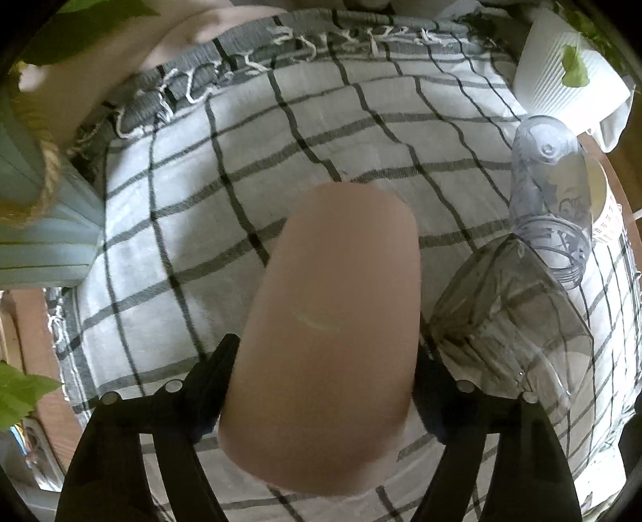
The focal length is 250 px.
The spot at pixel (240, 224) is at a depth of 14 cm.
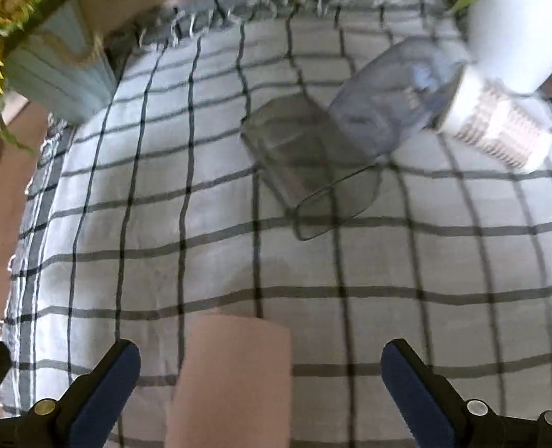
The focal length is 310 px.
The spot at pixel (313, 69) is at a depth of 30 cm.
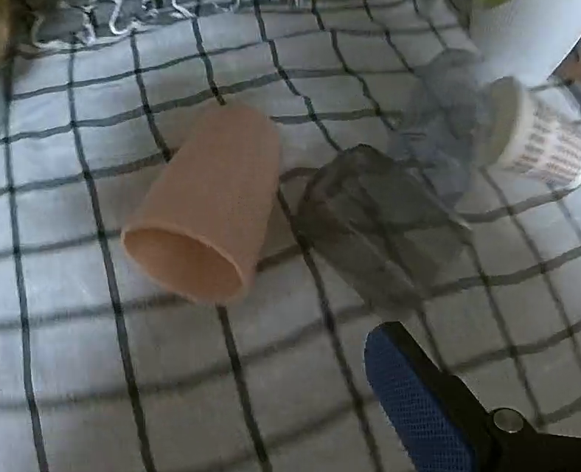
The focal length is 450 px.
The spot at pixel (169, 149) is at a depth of 32 cm.
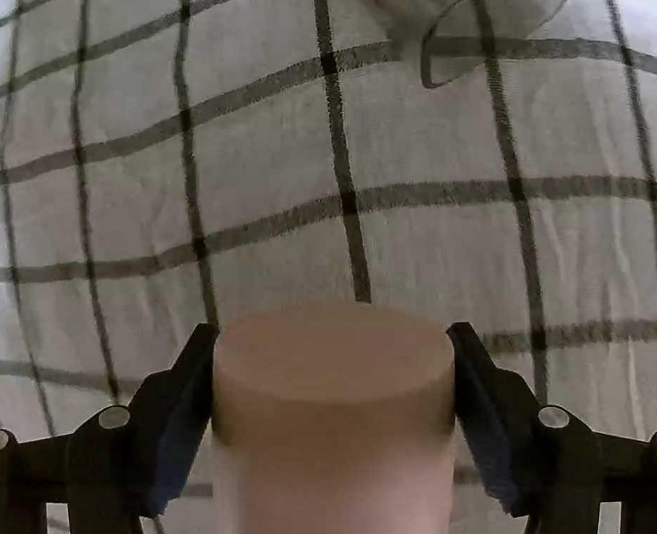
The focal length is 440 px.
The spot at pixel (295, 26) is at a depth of 15 cm.
